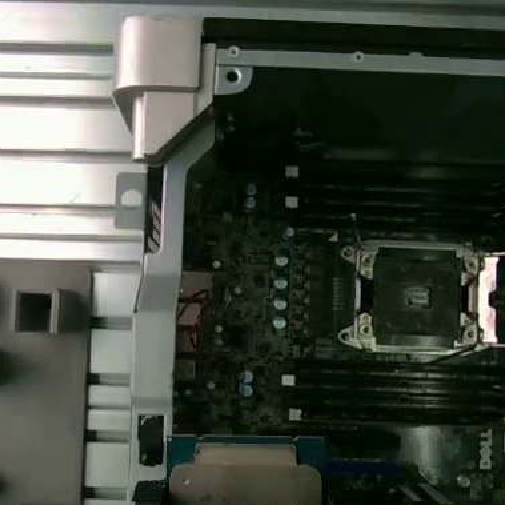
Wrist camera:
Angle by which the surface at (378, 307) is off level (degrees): 2 deg
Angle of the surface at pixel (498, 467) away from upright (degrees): 89 deg
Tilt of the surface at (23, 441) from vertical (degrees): 89 deg
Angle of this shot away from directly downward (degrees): 8 deg
